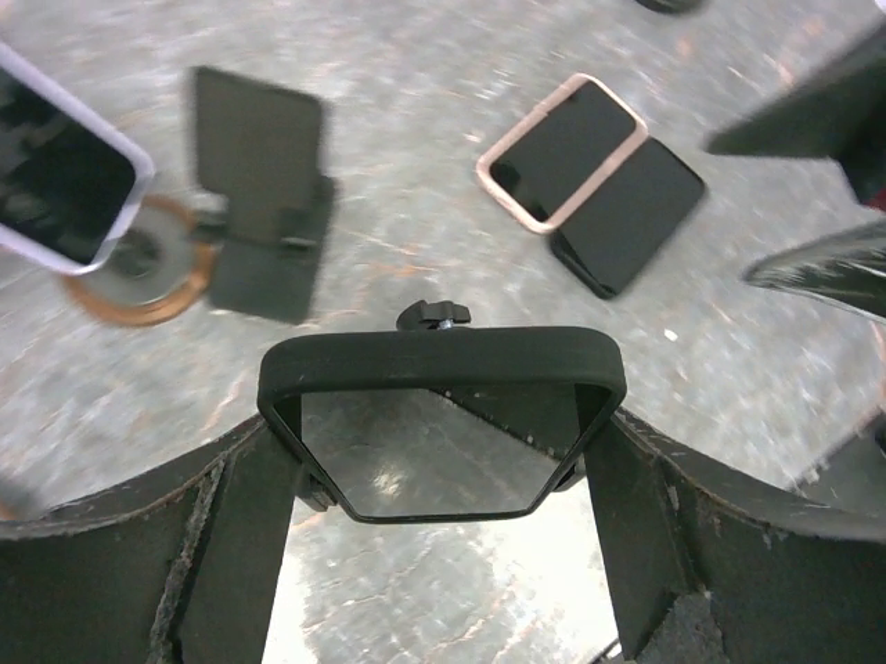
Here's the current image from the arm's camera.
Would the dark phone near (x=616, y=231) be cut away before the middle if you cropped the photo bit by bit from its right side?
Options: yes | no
yes
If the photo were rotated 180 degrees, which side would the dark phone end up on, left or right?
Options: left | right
left
